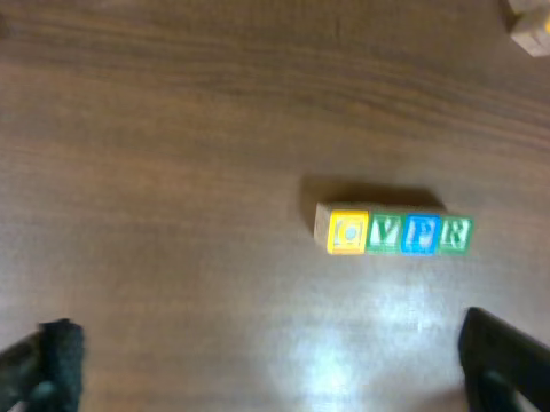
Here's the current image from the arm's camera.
How far is the cube near [548, 32] in front of your fingers, counting only the gripper's forward direction? [millimetres] Roughly is fine. Just the number.
227
In the photo, does the cube near [548, 32] appear to the left of the hand?
no
The cube near [548, 32] relative to the end effector axis, up/down, as seen from the wrist camera? [millimetres] Roughly is fine.
up by 68
